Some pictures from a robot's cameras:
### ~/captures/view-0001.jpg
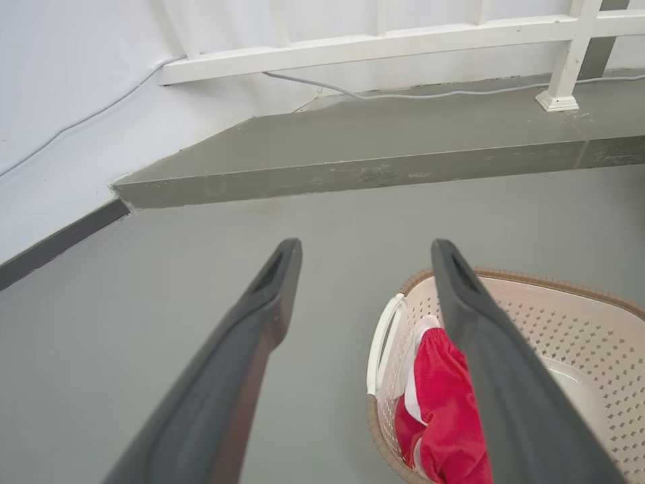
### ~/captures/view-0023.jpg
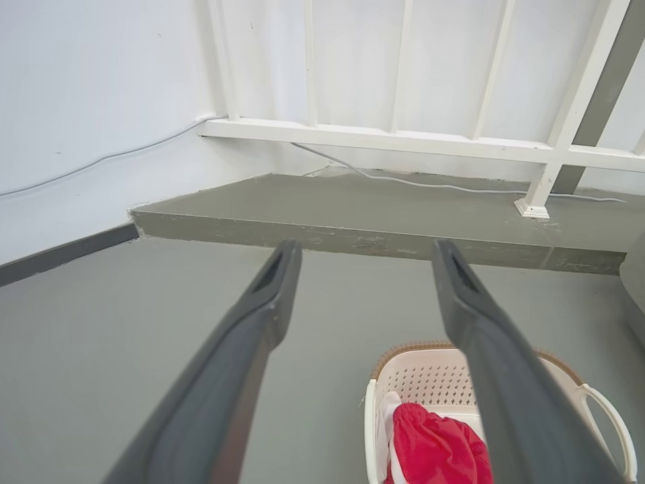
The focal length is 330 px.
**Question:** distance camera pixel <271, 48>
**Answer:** About 78.0cm.

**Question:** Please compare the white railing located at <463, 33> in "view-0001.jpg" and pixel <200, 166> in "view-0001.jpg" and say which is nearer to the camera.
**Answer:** The white railing located at <463, 33> in "view-0001.jpg".

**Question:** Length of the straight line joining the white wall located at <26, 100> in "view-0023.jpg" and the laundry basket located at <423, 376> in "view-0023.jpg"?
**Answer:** About 83.4cm.

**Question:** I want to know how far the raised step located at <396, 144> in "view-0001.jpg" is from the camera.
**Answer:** About 68.0cm.

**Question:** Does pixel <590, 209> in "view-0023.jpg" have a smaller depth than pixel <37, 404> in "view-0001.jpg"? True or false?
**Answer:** False.

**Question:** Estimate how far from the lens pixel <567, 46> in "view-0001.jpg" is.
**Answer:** About 58.3cm.

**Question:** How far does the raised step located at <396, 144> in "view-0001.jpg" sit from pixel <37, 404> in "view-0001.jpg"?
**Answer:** About 75.8cm.

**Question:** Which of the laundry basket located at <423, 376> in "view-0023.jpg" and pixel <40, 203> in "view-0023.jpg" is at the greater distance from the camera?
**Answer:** Pixel <40, 203> in "view-0023.jpg".

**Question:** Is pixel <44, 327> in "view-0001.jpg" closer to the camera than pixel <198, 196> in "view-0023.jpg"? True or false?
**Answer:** True.

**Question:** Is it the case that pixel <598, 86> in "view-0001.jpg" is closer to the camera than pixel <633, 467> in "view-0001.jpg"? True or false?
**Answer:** False.

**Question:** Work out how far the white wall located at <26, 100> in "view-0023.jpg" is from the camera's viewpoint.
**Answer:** About 61.3cm.

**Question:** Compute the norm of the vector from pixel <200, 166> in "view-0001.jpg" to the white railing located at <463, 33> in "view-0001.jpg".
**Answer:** About 60.4cm.

